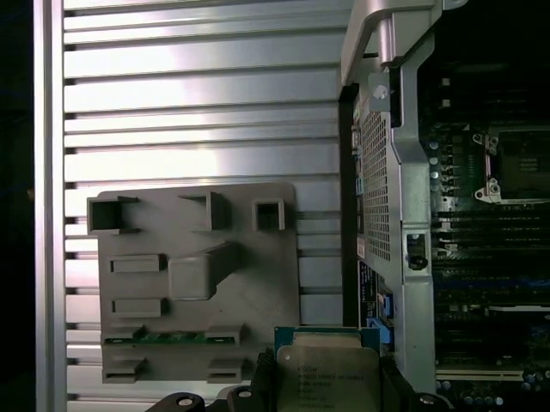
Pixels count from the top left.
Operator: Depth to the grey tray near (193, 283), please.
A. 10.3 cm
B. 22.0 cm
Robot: B.
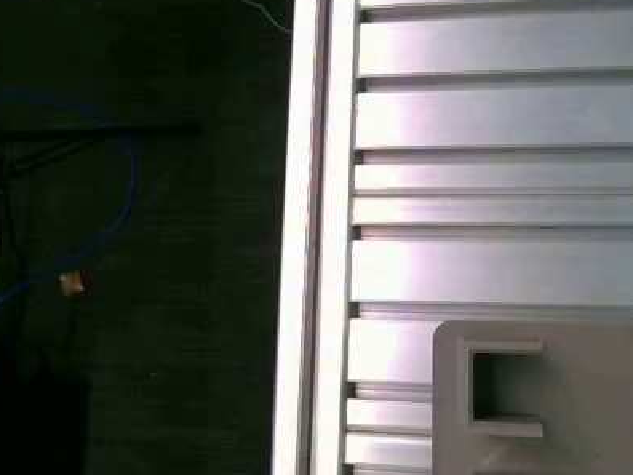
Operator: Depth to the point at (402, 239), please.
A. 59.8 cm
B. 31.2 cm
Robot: B.
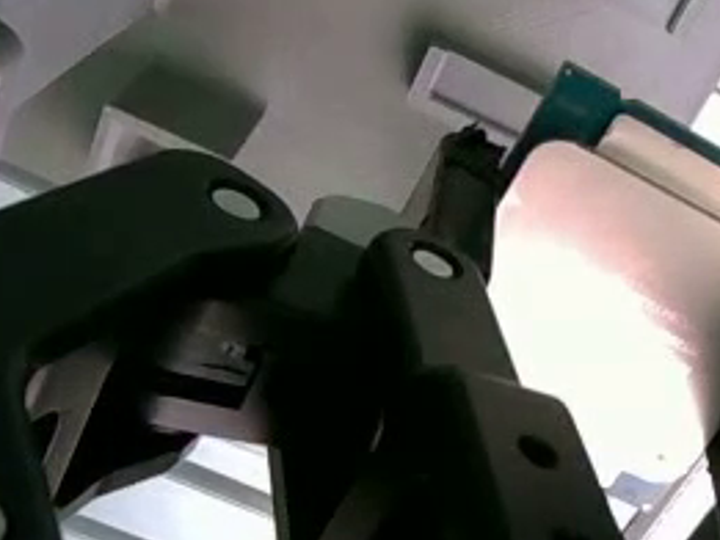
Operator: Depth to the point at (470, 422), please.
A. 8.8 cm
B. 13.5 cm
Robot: A.
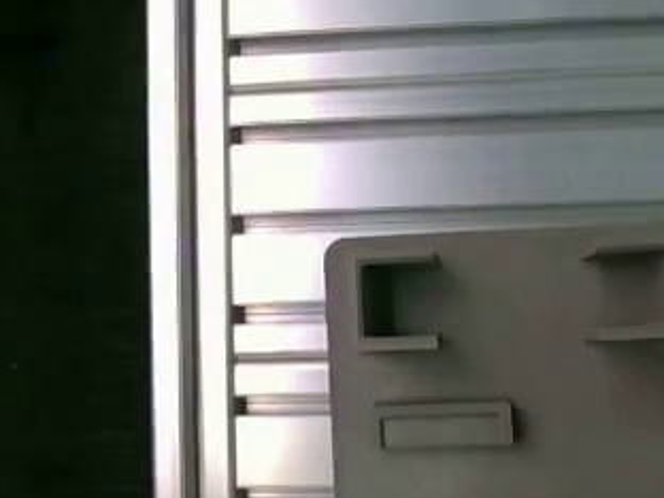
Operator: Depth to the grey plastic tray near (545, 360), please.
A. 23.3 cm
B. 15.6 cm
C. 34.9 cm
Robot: C.
